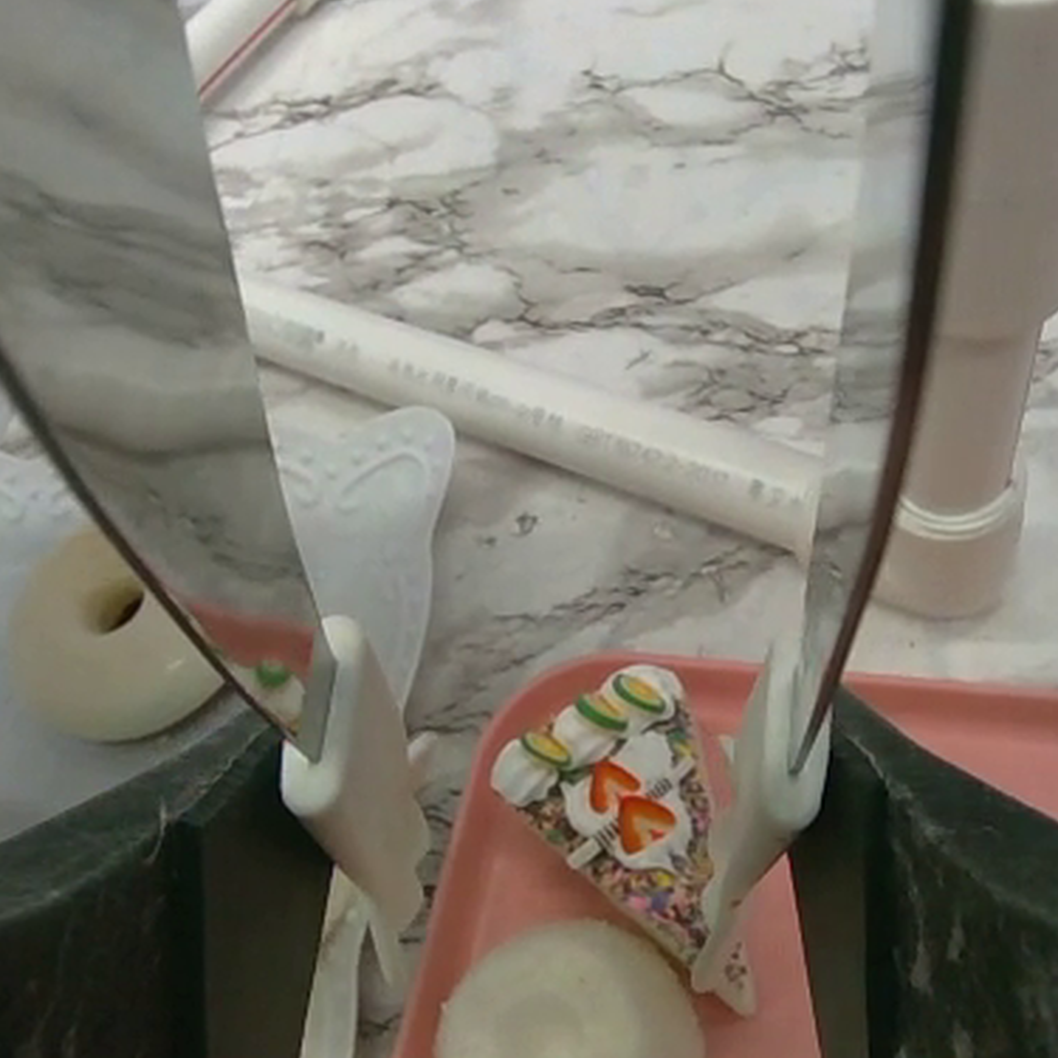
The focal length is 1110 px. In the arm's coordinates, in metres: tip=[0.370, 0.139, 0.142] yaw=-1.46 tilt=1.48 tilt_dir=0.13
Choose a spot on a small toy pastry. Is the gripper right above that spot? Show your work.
Small toy pastry: at (610, 782)
Spot straight below the gripper: (690, 895)
Gap right in the picture ≈ -0.014 m
Gap up in the picture ≈ 0.024 m
Picture right, in the arm's axes = (cos(yaw), sin(yaw)) = (cos(-1.46), sin(-1.46)) = (0.111, -0.994)
Picture up, in the arm's axes = (-sin(yaw), cos(yaw)) = (0.994, 0.111)
Move = gap right · picture right + gap up · picture up = -0.014 · (0.111, -0.994) + 0.024 · (0.994, 0.111) = (0.022, 0.017) m
Target = tip + move = (0.370, 0.139) + (0.022, 0.017) = (0.392, 0.156) m
Length of the move = √(0.022² + 0.017²) = 0.028 m
Lined up (within 0.02 m)? 0.028 ≥ 0.02, so no
